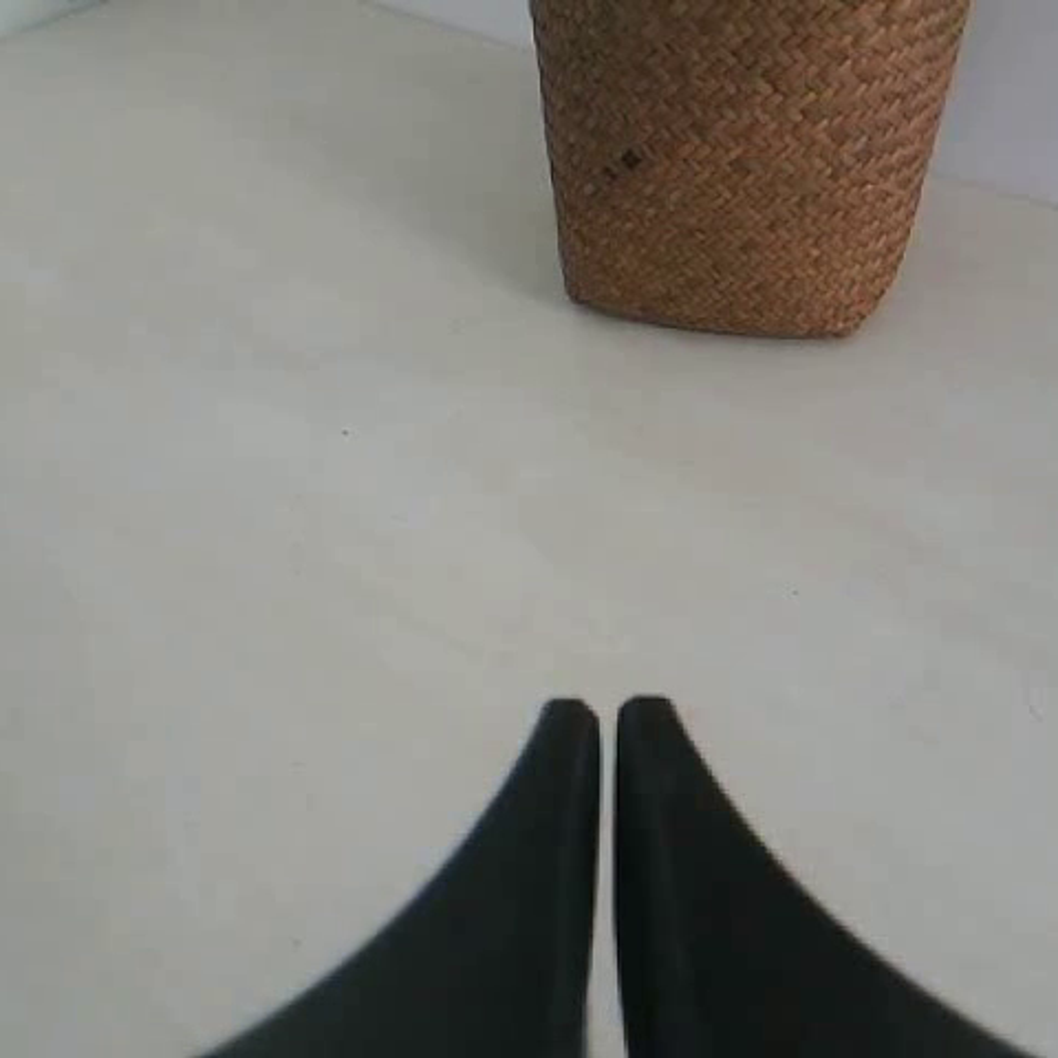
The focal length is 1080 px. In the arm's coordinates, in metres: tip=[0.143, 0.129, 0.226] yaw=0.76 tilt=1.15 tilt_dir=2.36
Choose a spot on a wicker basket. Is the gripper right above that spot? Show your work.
Wicker basket: pixel (739, 142)
Where the gripper would land: below the image
Offset right in the image ≈ 0.049 m
Offset up in the image ≈ 0.395 m
Image right, in the arm's axes = (cos(yaw), sin(yaw)) = (cos(0.76), sin(0.76)) = (0.725, 0.689)
Image up, in the arm's axes = (-sin(yaw), cos(yaw)) = (-0.689, 0.725)
Move = offset right × image right + offset up × image up = 0.049 × (0.725, 0.689) + 0.395 × (-0.689, 0.725) = (-0.237, 0.320) m
Target = tip + move = (0.143, 0.129) + (-0.237, 0.320) = (-0.094, 0.449) m
Length of the move = √((-0.237)² + 0.320²) = 0.398 m
Lined up (within 0.02 m)? 0.398 ≥ 0.02, so no
